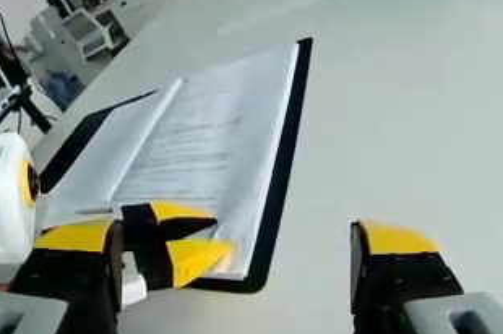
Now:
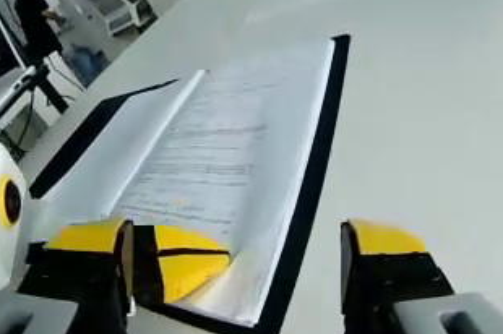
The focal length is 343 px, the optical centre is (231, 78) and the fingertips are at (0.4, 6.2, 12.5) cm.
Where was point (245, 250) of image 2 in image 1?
[230, 218]
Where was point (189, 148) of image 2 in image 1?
[174, 143]
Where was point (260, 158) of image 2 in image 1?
[237, 145]
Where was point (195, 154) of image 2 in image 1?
[180, 148]
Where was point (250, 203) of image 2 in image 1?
[231, 182]
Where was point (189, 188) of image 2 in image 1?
[176, 176]
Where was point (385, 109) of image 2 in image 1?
[344, 96]
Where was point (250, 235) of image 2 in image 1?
[234, 206]
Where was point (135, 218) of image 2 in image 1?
[132, 203]
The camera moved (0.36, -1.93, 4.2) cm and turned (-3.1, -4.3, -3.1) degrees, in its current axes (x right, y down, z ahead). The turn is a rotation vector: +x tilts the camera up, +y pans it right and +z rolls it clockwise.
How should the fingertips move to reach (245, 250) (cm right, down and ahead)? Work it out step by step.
Same point in image 1: (230, 218)
Lens distortion: too large to triangulate
Depth by eye ≈ 19.7 cm
Right of the camera ≈ 0.9 cm
Down from the camera ≈ 10.9 cm
From the fingertips = (right, down, depth) - fingertips = (0.9, 10.9, 19.7) - (0.4, 6.2, 12.5) = (0.5, 4.7, 7.2) cm
Between the fingers? no
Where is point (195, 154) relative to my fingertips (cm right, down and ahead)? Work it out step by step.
Same point in image 1: (180, 148)
Lens distortion: small
Corrected for the turn = (180, 148) rotated by (3.1, 4.3, 3.1) degrees = (203, 126)
Parallax in y = 126 - 154 = -28 px
Pixels from centre = 126 - 78 = 48 px
Depth = (focal length · move down - pixels from centre · move ahead) / parallax = (343 · (-1.93) - 48 · 4.2) / (-28) = (-661.99 - 201.6) / (-28) = -863.59 / (-28) = 30.8 cm
Right of the camera ≈ -3.3 cm
Down from the camera ≈ 7.1 cm
From the fingertips = (right, down, depth) - fingertips = (-3.3, 7.1, 30.8) - (0.4, 6.2, 12.5) = (-3.7, 0.9, 18.3) cm
Between the fingers? no
